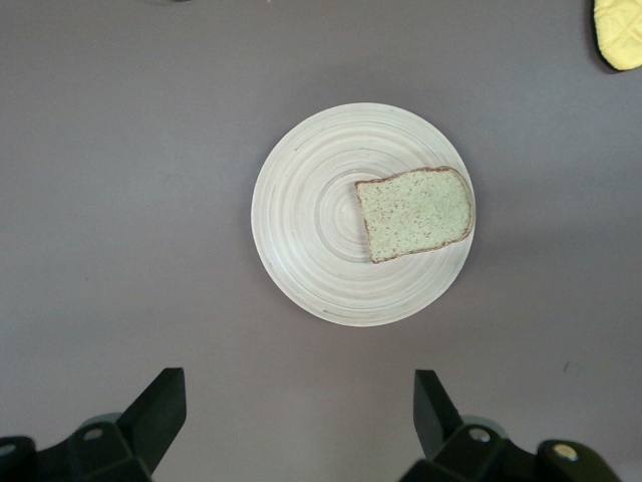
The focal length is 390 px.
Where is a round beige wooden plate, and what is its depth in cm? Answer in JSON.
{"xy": [308, 230], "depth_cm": 55.9}
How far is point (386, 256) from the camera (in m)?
0.541
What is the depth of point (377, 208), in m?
0.533
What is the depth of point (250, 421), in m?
0.634
